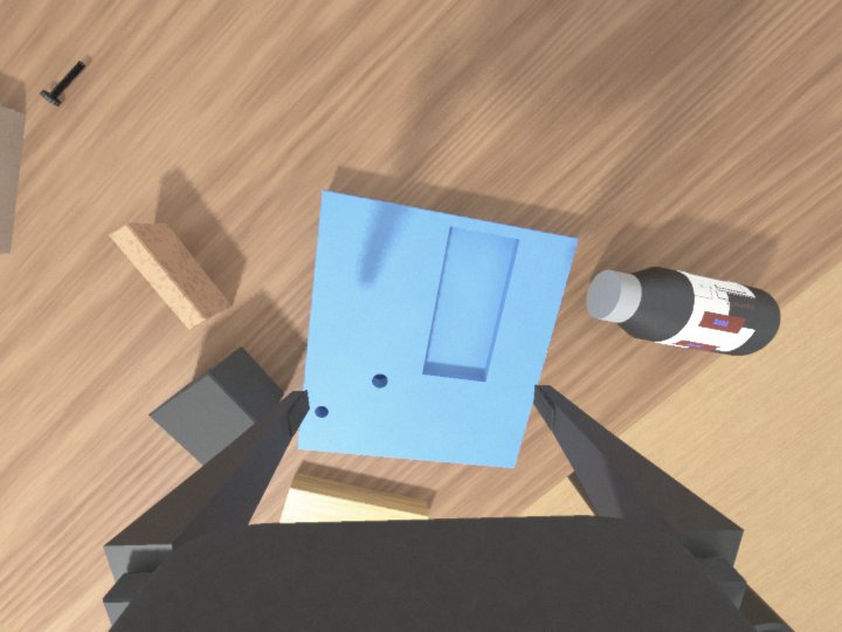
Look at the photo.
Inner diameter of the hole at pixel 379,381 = 1.0cm
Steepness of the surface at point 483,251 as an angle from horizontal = 0 deg
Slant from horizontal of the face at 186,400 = 0 deg
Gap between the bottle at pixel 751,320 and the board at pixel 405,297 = 1.9cm
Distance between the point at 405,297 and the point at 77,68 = 19.8cm
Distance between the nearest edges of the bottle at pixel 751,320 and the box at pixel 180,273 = 22.2cm
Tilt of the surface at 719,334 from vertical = 69 deg
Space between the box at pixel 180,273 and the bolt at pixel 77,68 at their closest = 7.0cm
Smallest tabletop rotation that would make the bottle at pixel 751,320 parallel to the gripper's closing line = 13 deg
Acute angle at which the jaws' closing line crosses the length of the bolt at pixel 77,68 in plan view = 39 deg
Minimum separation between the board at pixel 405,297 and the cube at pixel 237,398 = 1.4cm
